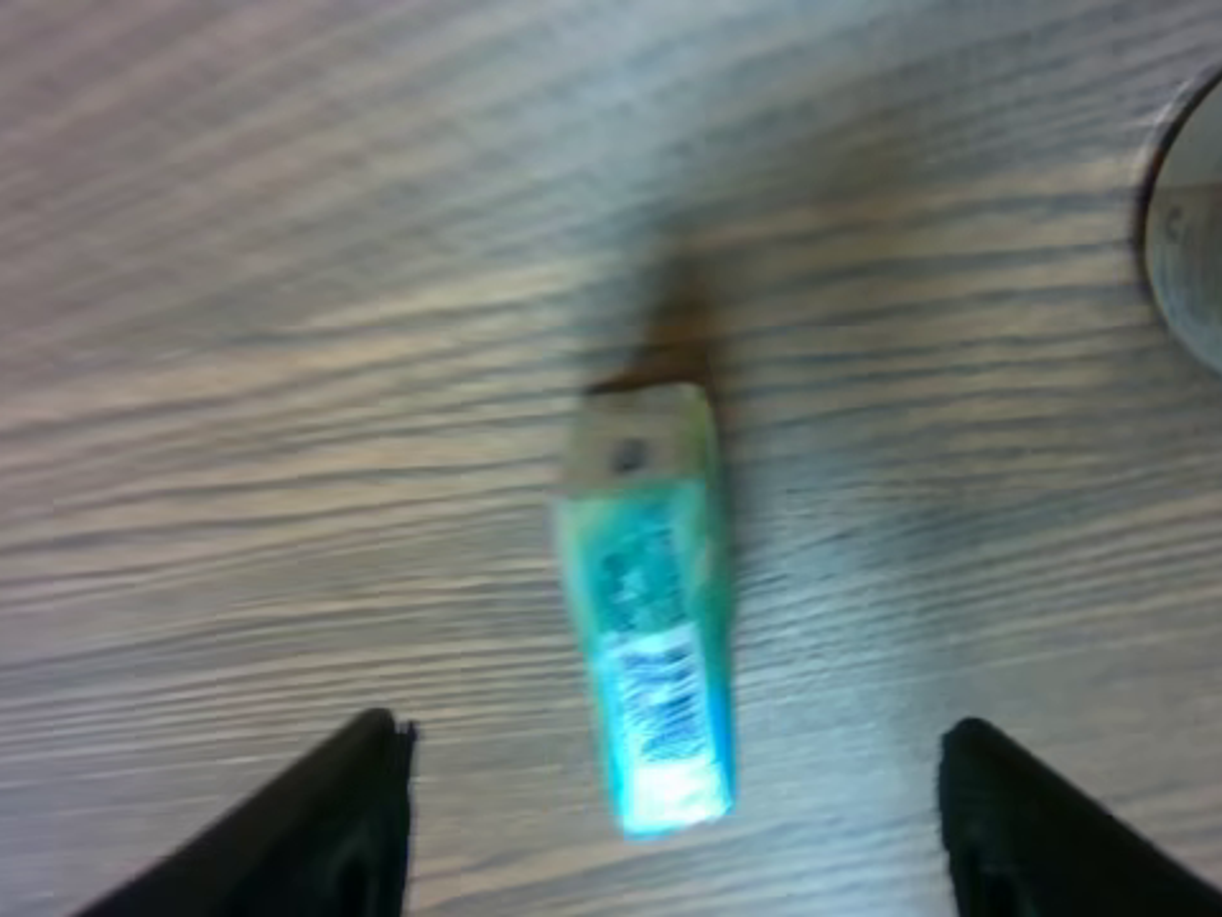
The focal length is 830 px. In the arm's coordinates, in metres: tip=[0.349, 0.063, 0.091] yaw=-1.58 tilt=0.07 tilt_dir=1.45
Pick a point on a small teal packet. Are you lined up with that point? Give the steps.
Small teal packet: at (640, 520)
Where the gripper would land: (718, 537)
Error right in the picture ≈ -0.013 m
Error up in the picture ≈ 0.006 m
Picture right, in the arm's axes = (cos(yaw), sin(yaw)) = (cos(-1.58), sin(-1.58)) = (-0.009, -1.000)
Picture up, in the arm's axes = (-sin(yaw), cos(yaw)) = (1.000, -0.009)
Move = error right · picture right + error up · picture up = -0.013 · (-0.009, -1.000) + 0.006 · (1.000, -0.009) = (0.006, 0.013) m
Target = tip + move = (0.349, 0.063) + (0.006, 0.013) = (0.355, 0.076) m
Length of the move = √(0.006² + 0.013²) = 0.014 m
Lined up (within 0.02 m)? 0.014 < 0.02, so yes
